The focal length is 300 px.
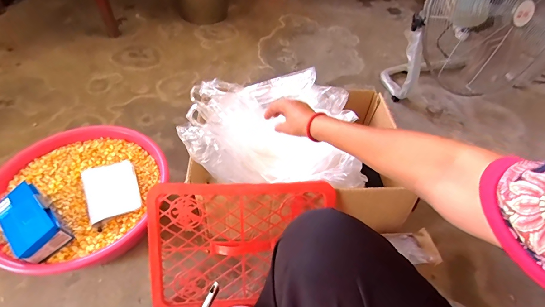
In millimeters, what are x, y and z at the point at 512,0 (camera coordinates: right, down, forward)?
(790, -504, 977)

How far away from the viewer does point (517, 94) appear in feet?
3.925

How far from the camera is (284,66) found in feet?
3.988

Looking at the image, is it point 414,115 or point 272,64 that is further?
point 272,64

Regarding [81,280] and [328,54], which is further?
[328,54]

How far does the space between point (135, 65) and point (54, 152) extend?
1.880 ft

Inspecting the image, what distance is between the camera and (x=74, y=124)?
0.941 meters

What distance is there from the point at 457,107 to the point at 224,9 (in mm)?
1148

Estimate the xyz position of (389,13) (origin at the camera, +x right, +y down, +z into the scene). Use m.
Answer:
(0.633, -0.758, 1.612)

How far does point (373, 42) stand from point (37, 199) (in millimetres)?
1395

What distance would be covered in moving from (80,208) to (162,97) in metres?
0.533

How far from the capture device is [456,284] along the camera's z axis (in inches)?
27.30

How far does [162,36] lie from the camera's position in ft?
4.264

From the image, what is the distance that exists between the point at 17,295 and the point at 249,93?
650 millimetres

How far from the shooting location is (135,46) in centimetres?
123.3

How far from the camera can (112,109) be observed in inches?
38.94

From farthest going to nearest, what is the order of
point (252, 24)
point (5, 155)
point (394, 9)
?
1. point (394, 9)
2. point (252, 24)
3. point (5, 155)

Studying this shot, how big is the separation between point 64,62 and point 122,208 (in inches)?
32.35

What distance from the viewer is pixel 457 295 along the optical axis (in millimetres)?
692

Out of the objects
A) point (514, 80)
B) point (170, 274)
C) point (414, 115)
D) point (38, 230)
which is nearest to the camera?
point (38, 230)

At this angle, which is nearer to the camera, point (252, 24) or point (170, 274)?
point (170, 274)

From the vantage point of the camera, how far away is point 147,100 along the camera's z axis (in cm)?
103.5

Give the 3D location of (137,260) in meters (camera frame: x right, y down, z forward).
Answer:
(-0.303, 0.239, 0.666)
